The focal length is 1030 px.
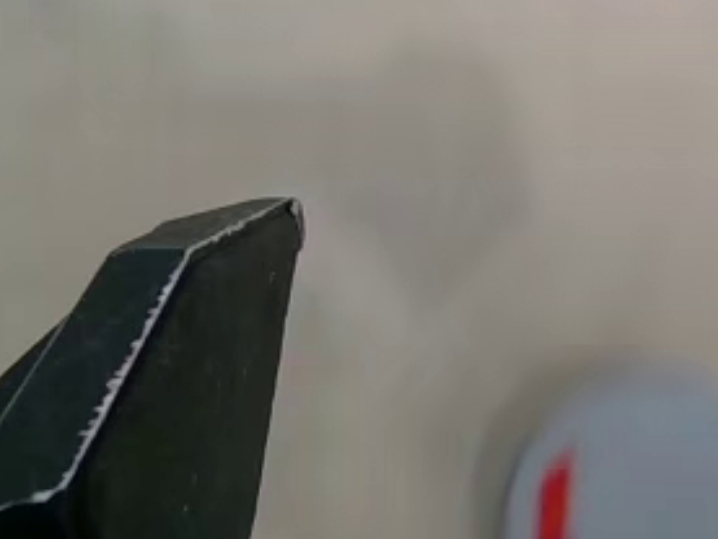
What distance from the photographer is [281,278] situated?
0.336 ft

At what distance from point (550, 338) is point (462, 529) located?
3.3 cm

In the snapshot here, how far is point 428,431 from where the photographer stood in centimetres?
15.5

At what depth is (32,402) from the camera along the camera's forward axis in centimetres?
6.8

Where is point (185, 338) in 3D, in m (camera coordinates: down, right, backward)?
(0.005, -0.012, -0.076)

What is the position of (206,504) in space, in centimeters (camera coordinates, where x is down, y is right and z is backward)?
(1.7, -1.1, -8.1)

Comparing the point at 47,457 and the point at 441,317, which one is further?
the point at 441,317

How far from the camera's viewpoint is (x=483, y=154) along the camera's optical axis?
0.178 metres

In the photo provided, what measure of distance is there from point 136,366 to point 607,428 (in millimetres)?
101

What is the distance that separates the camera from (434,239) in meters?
0.171

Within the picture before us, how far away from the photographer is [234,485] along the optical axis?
88mm

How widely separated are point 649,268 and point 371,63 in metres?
0.062

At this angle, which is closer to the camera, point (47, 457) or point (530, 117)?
point (47, 457)

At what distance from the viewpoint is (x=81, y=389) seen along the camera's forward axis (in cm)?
6.8

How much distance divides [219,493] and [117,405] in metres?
0.019

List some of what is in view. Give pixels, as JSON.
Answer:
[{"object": "grey lid", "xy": [662, 537]}]

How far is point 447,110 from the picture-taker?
18.1cm
